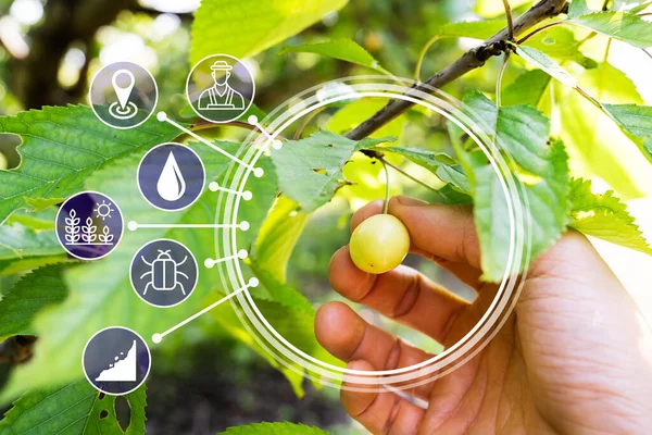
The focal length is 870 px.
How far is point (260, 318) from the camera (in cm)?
33.9
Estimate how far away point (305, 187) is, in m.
0.254
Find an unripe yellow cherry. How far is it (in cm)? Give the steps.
Position in the image: (379, 244)
Edges: (355, 264), (402, 223)
Apparent size = sqrt((402 - 355)^2 + (264 - 223)^2) = 62 px
True size: about 2.2 cm
Depth = focal length * true size / apparent size = 870 * 2.2 / 62 = 30.9 cm
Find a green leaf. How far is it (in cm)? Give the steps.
Position in the image: (533, 176)
Edges: (500, 278), (519, 107)
Apparent size = sqrt((519 - 500)^2 + (278 - 107)^2) = 172 px
True size: about 4.9 cm
Depth = focal length * true size / apparent size = 870 * 4.9 / 172 = 24.8 cm
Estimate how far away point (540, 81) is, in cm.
37.5
